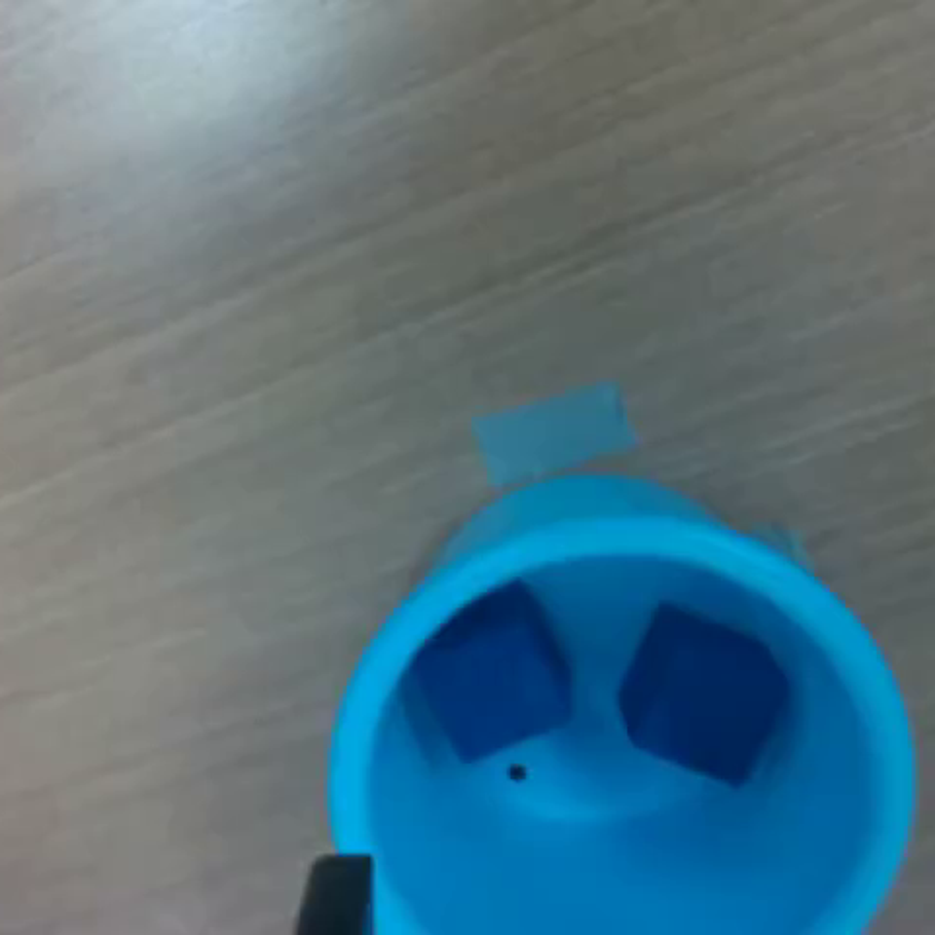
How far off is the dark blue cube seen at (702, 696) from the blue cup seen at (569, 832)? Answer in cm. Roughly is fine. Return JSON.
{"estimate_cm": 5}
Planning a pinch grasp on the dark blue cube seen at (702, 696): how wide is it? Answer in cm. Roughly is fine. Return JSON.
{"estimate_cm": 3}
